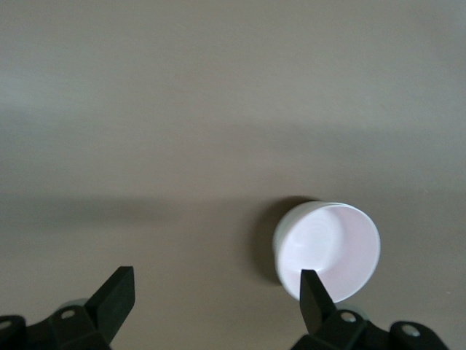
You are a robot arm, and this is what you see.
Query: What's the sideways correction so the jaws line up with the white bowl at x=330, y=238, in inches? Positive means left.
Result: -4.9
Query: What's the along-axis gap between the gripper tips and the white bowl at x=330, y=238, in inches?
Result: 6.8
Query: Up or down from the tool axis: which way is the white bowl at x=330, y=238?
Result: down
